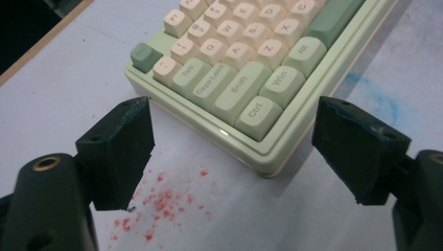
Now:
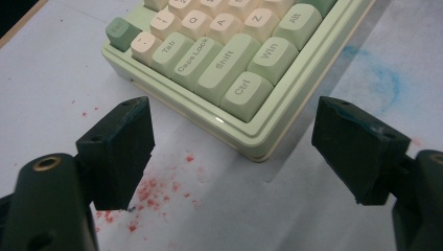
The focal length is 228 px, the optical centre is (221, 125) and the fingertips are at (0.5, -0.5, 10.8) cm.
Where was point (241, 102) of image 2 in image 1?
[255, 123]
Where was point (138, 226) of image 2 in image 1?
[154, 235]
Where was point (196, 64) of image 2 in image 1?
[213, 87]
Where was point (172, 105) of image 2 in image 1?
[190, 123]
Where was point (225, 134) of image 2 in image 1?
[238, 151]
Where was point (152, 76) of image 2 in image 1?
[171, 96]
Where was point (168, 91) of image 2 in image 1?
[186, 110]
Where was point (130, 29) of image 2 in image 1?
[152, 54]
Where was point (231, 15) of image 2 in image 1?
[245, 44]
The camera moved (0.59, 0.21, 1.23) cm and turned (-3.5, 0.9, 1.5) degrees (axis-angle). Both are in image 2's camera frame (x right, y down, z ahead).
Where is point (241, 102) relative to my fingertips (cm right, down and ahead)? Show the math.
In image 1: (255, 123)
Lens distortion: small
With the camera's turn undone = (255, 123) rotated by (3.5, -0.9, -1.5) degrees = (251, 108)
Shift in x = 251 − 241 = 10 px
Pixels from centre = 251 − 221 = 30 px
Depth = (focal length × move right − pixels from centre × move ahead) / shift = (228 × 0.59 − 30 × 1.23) / 10 = (134.52 − 36.9) / 10 = 97.62 / 10 = 9.8 cm
Right of the camera = (x − centre x) × depth / focal length = (241 − 221) × 9.8 / 228 = 0.9 cm
Down from the camera = (y − centre y) × depth / focal length = (102 − 125) × 9.8 / 228 = -1.0 cm
Offset = (right, down, depth) − fingertips = (0.9, -1.0, 9.8) − (0.5, -0.5, 10.8) = (0.4, -0.5, -1.0) cm
Would the fingertips close on that exact spot? yes
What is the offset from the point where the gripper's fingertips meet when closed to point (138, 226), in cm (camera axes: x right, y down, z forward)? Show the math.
In image 1: (154, 235)
Lens distortion: small
With the camera's turn undone = (154, 235) rotated by (3.5, -0.9, -1.5) degrees = (155, 220)
Shift in x = 155 − 138 = 17 px
Pixels from centre = 155 − 221 = -66 px
Depth = (focal length × move right − pixels from centre × move ahead) / shift = (228 × 0.59 − (-66) × 1.23) / 17 = (134.52 − (-81.18)) / 17 = 215.7 / 17 = 12.7 cm
Right of the camera = (x − centre x) × depth / focal length = (138 − 221) × 12.7 / 228 = -4.6 cm
Down from the camera = (y − centre y) × depth / focal length = (226 − 125) × 12.7 / 228 = 5.6 cm
Offset = (right, down, depth) − fingertips = (-4.6, 5.6, 12.7) − (0.5, -0.5, 10.8) = (-5.1, 6.1, 1.9) cm
Would the fingertips close on that exact spot? no
